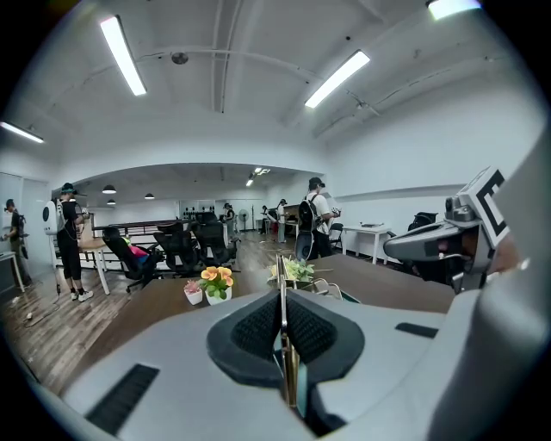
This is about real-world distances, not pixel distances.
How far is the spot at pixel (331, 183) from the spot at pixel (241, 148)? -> 236 cm.
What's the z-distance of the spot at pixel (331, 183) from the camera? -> 322 cm.
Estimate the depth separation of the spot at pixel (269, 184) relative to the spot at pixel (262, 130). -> 273 cm.
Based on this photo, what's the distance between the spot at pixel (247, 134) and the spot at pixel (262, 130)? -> 36 cm.
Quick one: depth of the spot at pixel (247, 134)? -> 249 cm.
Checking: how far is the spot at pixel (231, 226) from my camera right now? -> 445 cm.
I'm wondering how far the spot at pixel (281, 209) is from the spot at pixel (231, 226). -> 186 cm.
